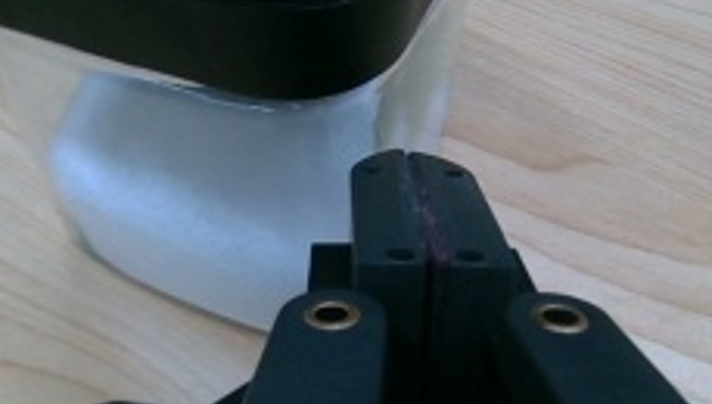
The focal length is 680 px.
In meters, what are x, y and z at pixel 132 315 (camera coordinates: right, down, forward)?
(-0.047, 0.024, 0.141)

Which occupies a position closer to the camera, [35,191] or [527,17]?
[35,191]

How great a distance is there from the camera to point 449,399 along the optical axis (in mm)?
81

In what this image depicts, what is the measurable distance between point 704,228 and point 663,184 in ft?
0.048

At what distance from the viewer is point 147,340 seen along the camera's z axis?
137mm

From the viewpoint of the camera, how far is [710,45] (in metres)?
0.204

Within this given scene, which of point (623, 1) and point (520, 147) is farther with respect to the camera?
point (623, 1)

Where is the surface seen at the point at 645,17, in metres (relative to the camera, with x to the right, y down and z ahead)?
(0.092, -0.059, 0.213)

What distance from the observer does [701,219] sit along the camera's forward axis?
16.1 cm

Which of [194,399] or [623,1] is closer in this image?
[194,399]

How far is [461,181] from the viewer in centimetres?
9.9

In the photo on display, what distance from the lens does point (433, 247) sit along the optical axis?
83 millimetres

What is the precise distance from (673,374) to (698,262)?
0.031 meters

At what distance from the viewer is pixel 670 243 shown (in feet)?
0.512

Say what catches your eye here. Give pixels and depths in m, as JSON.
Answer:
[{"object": "jar", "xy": [206, 13], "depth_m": 0.084}]

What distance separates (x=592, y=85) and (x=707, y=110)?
0.031 m

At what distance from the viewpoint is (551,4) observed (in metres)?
0.216

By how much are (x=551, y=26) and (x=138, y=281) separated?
5.65 inches
